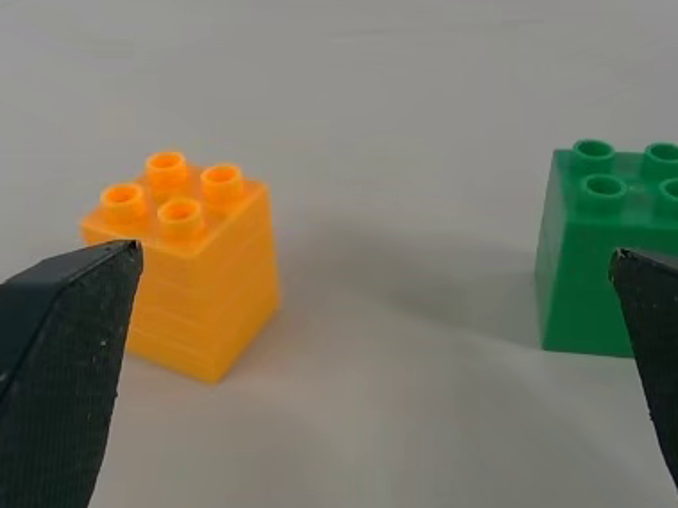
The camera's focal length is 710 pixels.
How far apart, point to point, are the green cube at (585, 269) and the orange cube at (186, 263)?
3.5 inches.
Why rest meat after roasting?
Resting helps the meat keep its juices when it is cut.
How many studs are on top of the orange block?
Four studs.
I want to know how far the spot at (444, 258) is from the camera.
8.0 inches.
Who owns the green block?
Can't tell from the photo.
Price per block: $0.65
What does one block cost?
One block costs $0.65.
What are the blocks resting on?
The blocks are resting on a plain, light grey surface.
